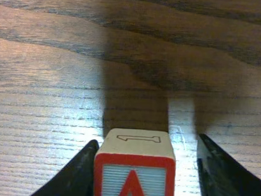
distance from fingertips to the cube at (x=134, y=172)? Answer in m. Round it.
0.02 m
